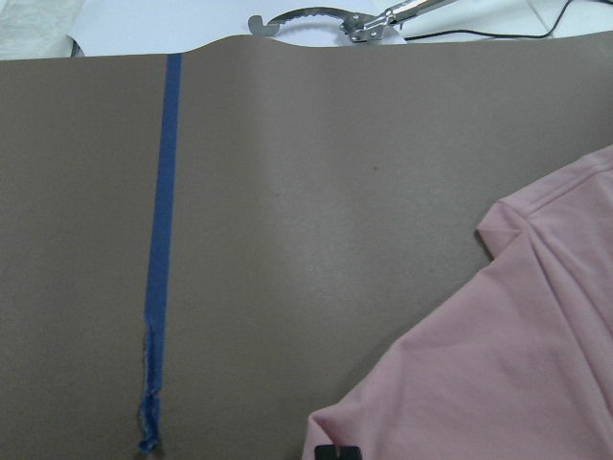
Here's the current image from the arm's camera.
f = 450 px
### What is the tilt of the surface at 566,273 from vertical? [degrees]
87°

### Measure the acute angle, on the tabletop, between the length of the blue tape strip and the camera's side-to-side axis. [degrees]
84°

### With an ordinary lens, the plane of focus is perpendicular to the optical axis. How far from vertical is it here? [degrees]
57°

